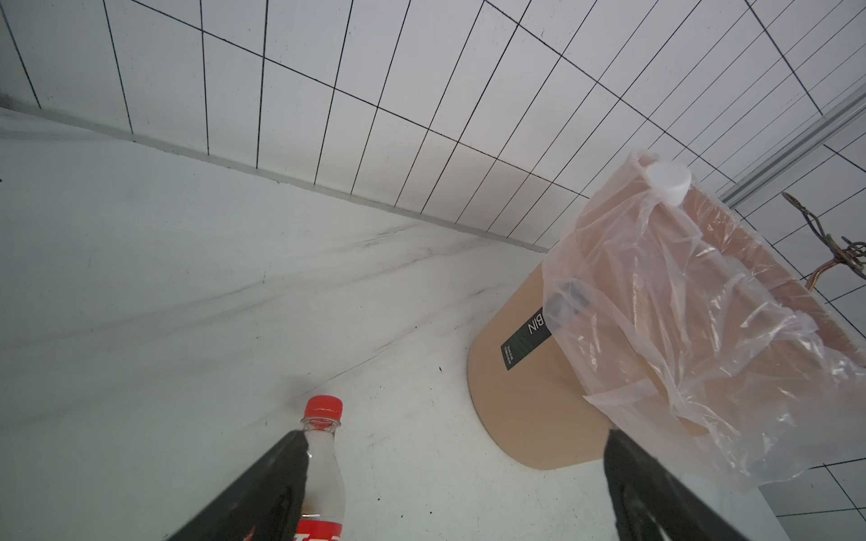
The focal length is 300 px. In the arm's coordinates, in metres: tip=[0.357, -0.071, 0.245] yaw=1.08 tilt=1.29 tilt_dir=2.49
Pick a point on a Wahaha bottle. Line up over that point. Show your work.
Wahaha bottle: at (323, 508)
Where the gripper would land: (318, 522)
Error right in the image ~ 0.002 m
Error up in the image ~ 0.008 m
Image right, in the arm's axes = (cos(yaw), sin(yaw)) = (cos(1.08), sin(1.08)) = (0.471, 0.882)
Image up, in the arm's axes = (-sin(yaw), cos(yaw)) = (-0.882, 0.471)
Move = error right * image right + error up * image up = 0.002 * (0.471, 0.882) + 0.008 * (-0.882, 0.471) = (-0.006, 0.006) m
New position = tip + move = (0.357, -0.071) + (-0.006, 0.006) = (0.351, -0.065) m
Distance to move = sqrt((-0.006)**2 + 0.006**2) = 0.008 m
Lined up already (within 0.02 m)? 0.008 < 0.02, so yes
